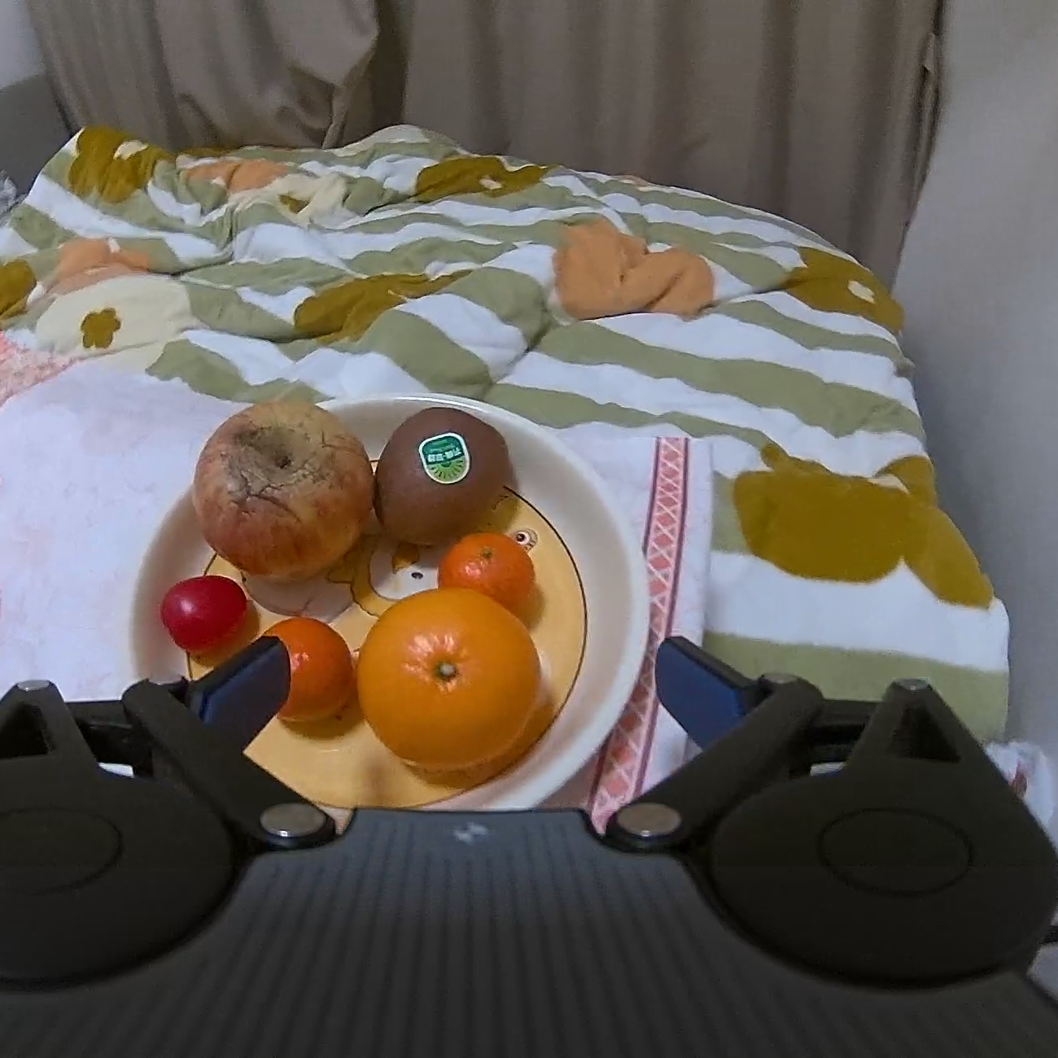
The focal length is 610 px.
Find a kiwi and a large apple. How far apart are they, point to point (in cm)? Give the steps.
Kiwi: at (445, 465), depth ≈ 23.6 cm
Large apple: at (282, 475), depth ≈ 21.0 cm
Difference in the image plane ≈ 5.8 cm
Depth difference = 23.6 - 21.0 = 2.6 cm
Distance = √(difference in the image plane² + depth difference²) = √(5.8² + 2.6²) = 6.4 cm
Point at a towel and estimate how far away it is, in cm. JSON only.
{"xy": [93, 449], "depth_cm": 31.4}
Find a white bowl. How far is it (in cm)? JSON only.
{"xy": [553, 479], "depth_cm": 25.7}
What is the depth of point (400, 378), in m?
0.576
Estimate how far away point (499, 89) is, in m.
1.087
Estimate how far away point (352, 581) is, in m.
0.248
